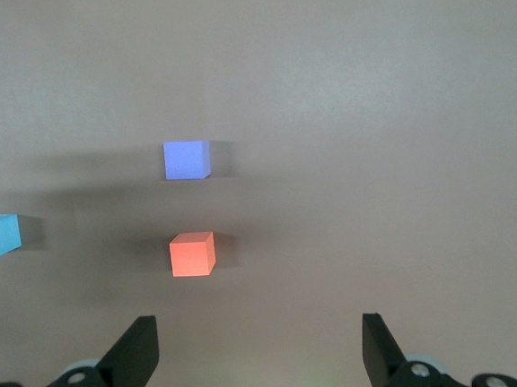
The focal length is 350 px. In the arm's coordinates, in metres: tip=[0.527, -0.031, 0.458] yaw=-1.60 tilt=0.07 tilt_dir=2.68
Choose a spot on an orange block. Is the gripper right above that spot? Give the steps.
Orange block: at (193, 253)
Where the gripper would land: (282, 180)
Error right in the picture: about -0.149 m
Error up in the picture: about -0.113 m
Picture right, in the arm's axes = (cos(yaw), sin(yaw)) = (cos(-1.60), sin(-1.60)) = (-0.029, -1.000)
Picture up, in the arm's axes = (-sin(yaw), cos(yaw)) = (1.000, -0.029)
Move = error right * picture right + error up * picture up = -0.149 * (-0.029, -1.000) + (-0.113) * (1.000, -0.029) = (-0.109, 0.152) m
Goal = tip + move = (0.527, -0.031) + (-0.109, 0.152) = (0.418, 0.121) m
Distance to move = sqrt((-0.109)^2 + 0.152^2) = 0.187 m
Lined up (within 0.02 m)? 0.187 >= 0.02, so no
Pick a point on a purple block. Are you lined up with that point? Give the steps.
Purple block: at (187, 159)
Where the gripper would land: (282, 180)
Error right in the picture: about -0.149 m
Error up in the picture: about 0.043 m
Picture right, in the arm's axes = (cos(yaw), sin(yaw)) = (cos(-1.60), sin(-1.60)) = (-0.029, -1.000)
Picture up, in the arm's axes = (-sin(yaw), cos(yaw)) = (1.000, -0.029)
Move = error right * picture right + error up * picture up = -0.149 * (-0.029, -1.000) + 0.043 * (1.000, -0.029) = (0.047, 0.148) m
Goal = tip + move = (0.527, -0.031) + (0.047, 0.148) = (0.574, 0.117) m
Distance to move = sqrt(0.047^2 + 0.148^2) = 0.155 m
Lined up (within 0.02 m)? 0.155 >= 0.02, so no
